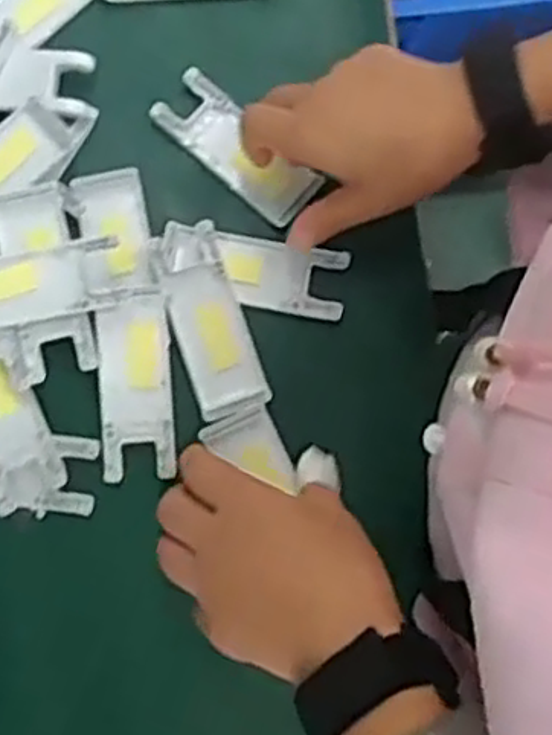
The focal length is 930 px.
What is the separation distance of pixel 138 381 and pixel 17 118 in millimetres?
165

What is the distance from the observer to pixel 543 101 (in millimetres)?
418

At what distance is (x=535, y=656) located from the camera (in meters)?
0.260

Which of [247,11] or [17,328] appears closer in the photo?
[17,328]

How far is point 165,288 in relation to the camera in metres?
0.520

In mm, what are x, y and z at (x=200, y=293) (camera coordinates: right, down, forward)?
(-43, -42, 525)

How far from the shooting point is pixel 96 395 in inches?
20.33

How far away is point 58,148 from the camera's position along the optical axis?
508 millimetres

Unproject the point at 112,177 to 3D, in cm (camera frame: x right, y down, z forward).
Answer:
(-9.7, -11.1, 53.3)

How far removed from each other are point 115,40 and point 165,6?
4.0 cm

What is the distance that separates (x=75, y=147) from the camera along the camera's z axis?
1.695 ft

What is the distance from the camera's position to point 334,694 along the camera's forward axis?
16.31 inches

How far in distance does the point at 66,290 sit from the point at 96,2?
185 mm

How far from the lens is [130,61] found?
1.754 feet

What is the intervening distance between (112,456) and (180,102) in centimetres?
20.9

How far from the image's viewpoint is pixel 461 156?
44.5 centimetres

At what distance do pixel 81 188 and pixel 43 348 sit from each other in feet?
0.319

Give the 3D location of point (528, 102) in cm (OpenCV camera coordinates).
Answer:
(11.3, -12.0, 42.1)

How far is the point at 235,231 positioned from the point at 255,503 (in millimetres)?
163
